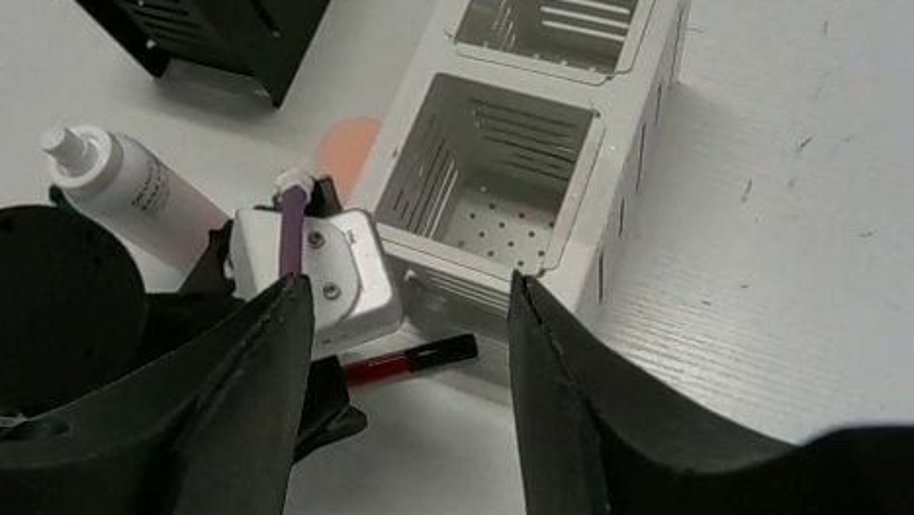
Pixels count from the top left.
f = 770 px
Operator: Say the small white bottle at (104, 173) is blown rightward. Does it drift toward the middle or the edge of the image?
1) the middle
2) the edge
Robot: 1)
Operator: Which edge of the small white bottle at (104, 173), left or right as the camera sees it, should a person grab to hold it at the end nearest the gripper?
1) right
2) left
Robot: 1)
